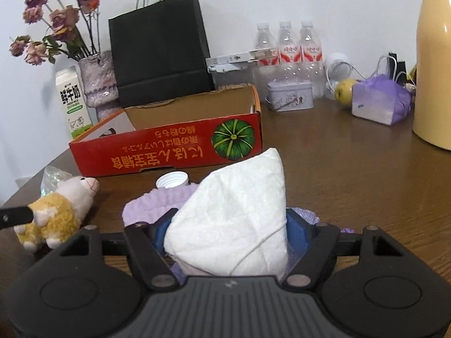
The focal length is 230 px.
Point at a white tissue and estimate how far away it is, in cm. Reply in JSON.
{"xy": [234, 214], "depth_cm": 11.8}
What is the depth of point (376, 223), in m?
0.181
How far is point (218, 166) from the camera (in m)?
0.330
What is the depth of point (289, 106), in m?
0.528
